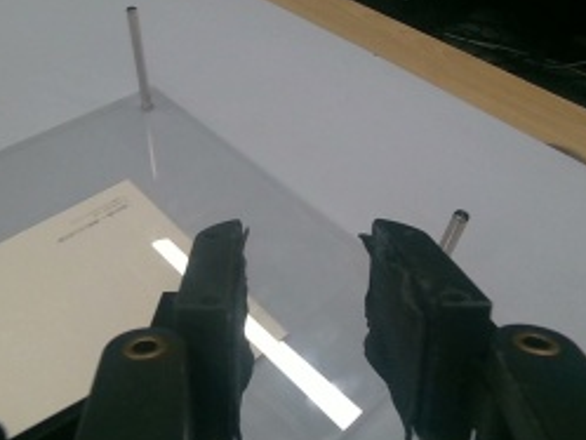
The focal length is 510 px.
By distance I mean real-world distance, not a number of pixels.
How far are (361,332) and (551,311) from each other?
0.314 feet

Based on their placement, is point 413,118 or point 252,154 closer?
point 252,154

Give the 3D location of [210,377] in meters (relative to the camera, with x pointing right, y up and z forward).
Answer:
(-0.012, -0.023, 0.073)

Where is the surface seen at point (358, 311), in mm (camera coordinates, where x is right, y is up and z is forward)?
(31, -43, 243)

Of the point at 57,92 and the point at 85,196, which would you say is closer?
the point at 85,196

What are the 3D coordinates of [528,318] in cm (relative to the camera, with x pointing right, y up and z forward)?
(11.2, -4.7, 24.9)

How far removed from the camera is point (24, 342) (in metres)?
0.215

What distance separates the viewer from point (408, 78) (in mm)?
388

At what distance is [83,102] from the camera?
336 mm

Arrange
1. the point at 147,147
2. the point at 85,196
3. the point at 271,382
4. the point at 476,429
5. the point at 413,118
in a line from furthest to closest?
the point at 413,118, the point at 147,147, the point at 85,196, the point at 271,382, the point at 476,429

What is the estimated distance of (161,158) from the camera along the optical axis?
0.997 feet

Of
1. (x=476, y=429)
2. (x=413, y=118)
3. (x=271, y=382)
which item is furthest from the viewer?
(x=413, y=118)

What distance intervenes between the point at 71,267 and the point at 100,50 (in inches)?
8.25

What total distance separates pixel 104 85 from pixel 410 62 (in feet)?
0.830

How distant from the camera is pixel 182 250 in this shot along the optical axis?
25.8cm

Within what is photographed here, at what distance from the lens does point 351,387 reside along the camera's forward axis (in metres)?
0.216

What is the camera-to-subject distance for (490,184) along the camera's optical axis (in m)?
0.314

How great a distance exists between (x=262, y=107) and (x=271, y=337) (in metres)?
0.178

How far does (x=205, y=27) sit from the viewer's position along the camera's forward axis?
421 mm

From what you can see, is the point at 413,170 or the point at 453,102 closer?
the point at 413,170

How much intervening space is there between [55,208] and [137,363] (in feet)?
0.761

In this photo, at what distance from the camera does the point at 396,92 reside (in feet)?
1.227

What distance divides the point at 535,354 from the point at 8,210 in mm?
270
